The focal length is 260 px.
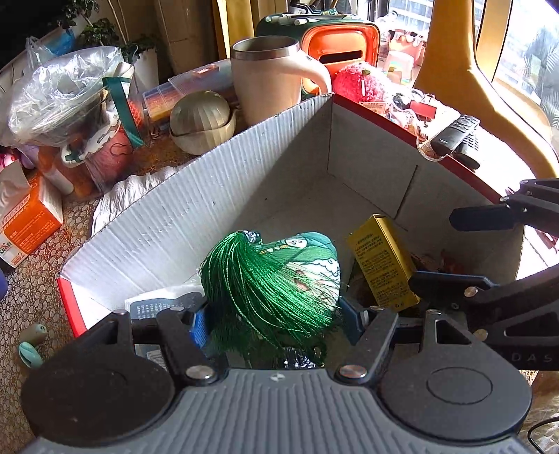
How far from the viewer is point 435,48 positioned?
1.802 ft

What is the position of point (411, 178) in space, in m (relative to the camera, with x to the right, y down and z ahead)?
(0.121, -0.048, 0.210)

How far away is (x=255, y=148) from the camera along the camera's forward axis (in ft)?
0.67

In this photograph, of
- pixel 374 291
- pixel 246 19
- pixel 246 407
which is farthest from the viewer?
pixel 246 19

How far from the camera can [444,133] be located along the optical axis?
0.33m

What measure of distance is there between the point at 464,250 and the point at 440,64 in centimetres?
74.9

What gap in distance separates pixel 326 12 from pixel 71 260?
482 mm

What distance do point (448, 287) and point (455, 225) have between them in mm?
80

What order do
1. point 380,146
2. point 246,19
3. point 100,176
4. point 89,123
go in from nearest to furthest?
point 380,146 < point 89,123 < point 100,176 < point 246,19

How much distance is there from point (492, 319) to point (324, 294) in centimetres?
8.3

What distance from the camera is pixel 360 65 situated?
339mm

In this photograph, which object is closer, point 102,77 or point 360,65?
point 102,77

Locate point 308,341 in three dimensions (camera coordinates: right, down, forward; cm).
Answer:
(1.5, 5.0, 11.3)

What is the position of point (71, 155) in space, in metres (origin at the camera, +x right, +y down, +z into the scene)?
(-0.282, -0.105, 0.265)

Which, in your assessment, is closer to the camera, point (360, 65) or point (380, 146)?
point (380, 146)

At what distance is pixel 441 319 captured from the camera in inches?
3.16

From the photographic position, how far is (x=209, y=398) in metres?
0.05

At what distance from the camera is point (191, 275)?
23.7 cm

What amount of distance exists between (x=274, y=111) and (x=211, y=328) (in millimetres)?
291

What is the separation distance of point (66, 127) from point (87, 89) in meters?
0.05

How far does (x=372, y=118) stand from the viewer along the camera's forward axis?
0.661 ft

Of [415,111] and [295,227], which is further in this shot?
[415,111]

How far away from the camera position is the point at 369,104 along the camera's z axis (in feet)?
1.15
